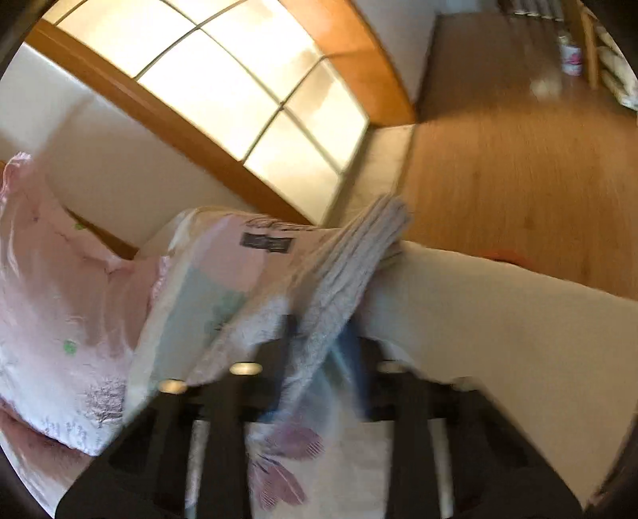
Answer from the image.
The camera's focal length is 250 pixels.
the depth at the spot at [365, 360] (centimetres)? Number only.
7.7
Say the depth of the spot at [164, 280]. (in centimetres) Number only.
31.5
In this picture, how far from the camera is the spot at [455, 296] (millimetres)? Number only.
118
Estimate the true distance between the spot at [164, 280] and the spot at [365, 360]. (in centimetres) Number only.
34.4
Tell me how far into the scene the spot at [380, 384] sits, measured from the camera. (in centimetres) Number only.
6.7
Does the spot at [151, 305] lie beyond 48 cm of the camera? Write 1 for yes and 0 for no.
0
